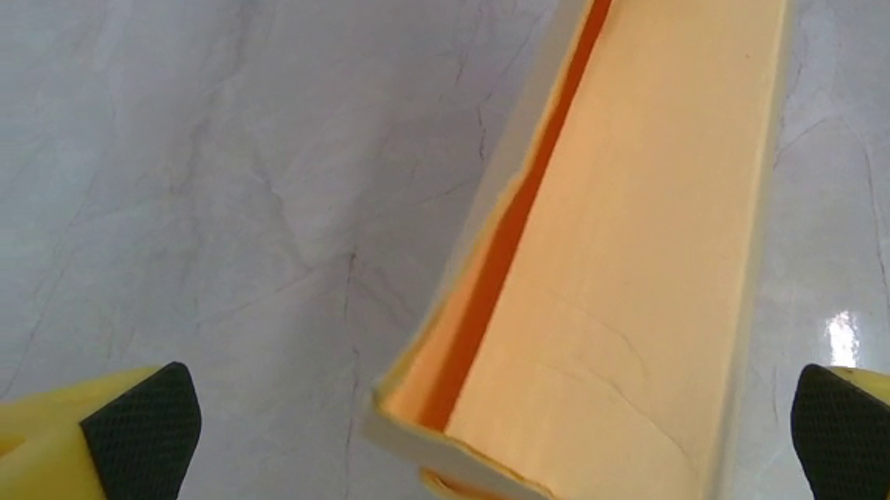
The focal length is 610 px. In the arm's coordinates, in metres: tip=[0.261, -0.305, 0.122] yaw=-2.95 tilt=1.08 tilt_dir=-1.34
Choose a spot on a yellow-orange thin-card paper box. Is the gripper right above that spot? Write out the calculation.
Yellow-orange thin-card paper box: at (558, 397)
Where the gripper would land: (496, 407)
Error right in the image: about 0.009 m
Error up in the image: about 0.001 m
Image right, in the arm's axes = (cos(yaw), sin(yaw)) = (cos(-2.95), sin(-2.95)) = (-0.982, -0.190)
Image up, in the arm's axes = (-sin(yaw), cos(yaw)) = (0.190, -0.982)
Move = error right * image right + error up * image up = 0.009 * (-0.982, -0.190) + 0.001 * (0.190, -0.982) = (-0.009, -0.003) m
Target = tip + move = (0.261, -0.305) + (-0.009, -0.003) = (0.252, -0.308) m
Length of the move = sqrt((-0.009)^2 + (-0.003)^2) = 0.009 m
Lined up (within 0.02 m)? 0.009 < 0.02, so yes
